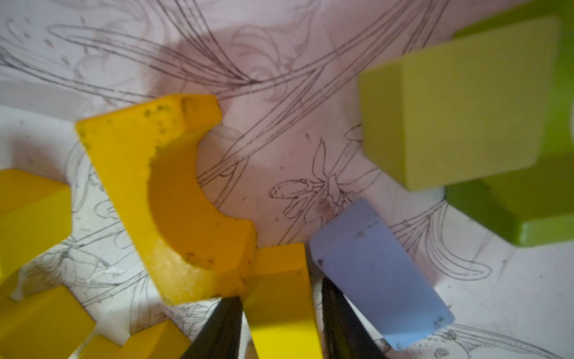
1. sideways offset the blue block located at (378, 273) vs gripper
Roughly 3.7 cm right.
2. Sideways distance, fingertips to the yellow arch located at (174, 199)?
Approximately 3.6 cm left.
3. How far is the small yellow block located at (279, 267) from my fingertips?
2.1 cm, roughly.
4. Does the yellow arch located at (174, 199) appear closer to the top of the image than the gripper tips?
Yes.
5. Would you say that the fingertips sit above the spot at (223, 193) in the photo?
No.
